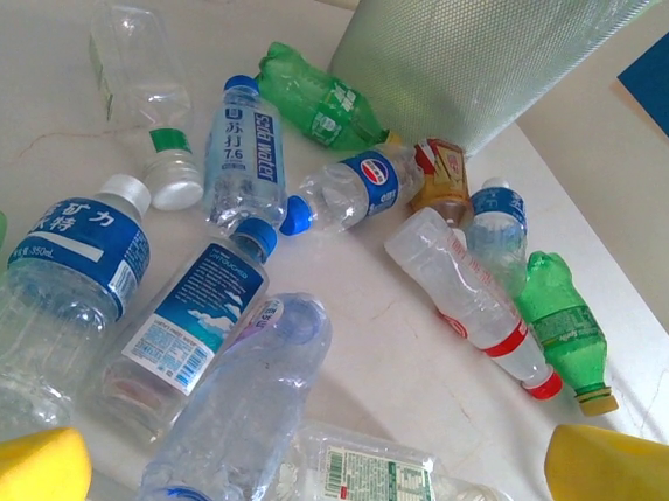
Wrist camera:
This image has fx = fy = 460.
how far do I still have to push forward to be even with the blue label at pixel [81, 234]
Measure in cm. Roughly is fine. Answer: roughly 15 cm
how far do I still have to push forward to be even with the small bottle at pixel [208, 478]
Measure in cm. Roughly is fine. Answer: roughly 6 cm
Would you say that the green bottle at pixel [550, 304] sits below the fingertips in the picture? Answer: no
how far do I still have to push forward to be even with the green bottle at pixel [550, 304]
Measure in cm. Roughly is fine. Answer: roughly 32 cm
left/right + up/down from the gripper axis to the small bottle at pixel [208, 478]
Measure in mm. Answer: 41 mm left; 75 mm down
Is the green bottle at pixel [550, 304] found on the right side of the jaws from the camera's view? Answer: yes
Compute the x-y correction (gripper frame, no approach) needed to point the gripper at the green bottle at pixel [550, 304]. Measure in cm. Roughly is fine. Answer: 23 cm right; 14 cm down
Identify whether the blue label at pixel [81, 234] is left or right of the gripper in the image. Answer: left
